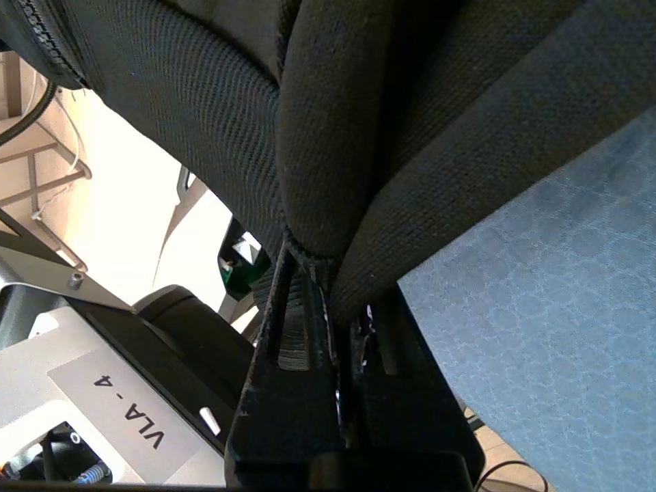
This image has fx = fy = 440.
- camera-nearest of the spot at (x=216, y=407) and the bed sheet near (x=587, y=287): bed sheet near (x=587, y=287)
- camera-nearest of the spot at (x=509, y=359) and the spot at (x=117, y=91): spot at (x=509, y=359)
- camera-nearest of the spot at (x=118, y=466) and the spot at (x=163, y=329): spot at (x=118, y=466)
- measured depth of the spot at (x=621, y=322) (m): 0.11
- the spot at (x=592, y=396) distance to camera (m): 0.12
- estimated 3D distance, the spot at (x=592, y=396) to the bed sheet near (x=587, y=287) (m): 0.04
